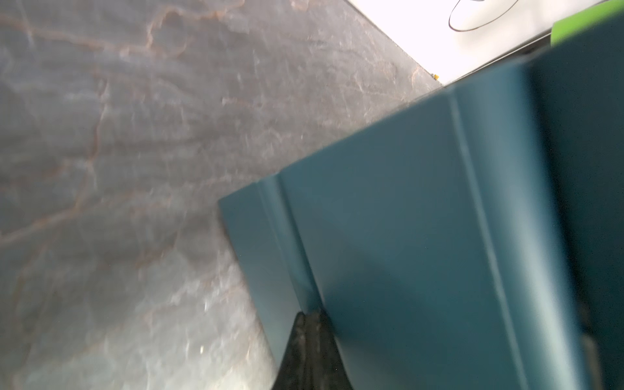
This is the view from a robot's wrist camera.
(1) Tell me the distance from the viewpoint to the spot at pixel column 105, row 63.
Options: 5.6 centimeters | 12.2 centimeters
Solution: 12.2 centimeters
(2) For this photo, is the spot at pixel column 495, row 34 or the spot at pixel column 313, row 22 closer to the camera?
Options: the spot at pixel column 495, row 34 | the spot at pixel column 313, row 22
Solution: the spot at pixel column 313, row 22
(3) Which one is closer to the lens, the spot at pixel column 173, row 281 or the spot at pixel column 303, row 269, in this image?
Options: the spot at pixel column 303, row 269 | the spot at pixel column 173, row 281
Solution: the spot at pixel column 303, row 269
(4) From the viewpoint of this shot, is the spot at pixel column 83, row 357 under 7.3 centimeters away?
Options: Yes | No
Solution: No
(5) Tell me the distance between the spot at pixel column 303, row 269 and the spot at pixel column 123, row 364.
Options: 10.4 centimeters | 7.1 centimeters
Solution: 10.4 centimeters
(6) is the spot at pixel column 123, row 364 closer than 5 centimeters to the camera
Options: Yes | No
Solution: No
